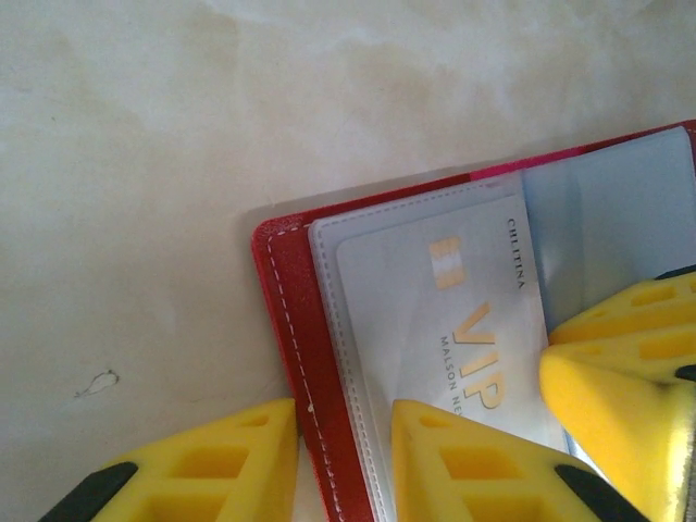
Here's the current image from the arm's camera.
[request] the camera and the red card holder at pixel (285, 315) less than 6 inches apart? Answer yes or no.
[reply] Yes.
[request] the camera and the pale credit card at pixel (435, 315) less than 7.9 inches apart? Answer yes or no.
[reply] Yes.
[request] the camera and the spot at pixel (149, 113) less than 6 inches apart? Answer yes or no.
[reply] Yes.
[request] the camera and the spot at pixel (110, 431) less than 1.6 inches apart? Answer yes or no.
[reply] No.
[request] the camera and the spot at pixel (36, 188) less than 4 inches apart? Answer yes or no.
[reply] Yes.
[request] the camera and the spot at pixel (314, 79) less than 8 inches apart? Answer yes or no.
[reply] Yes.
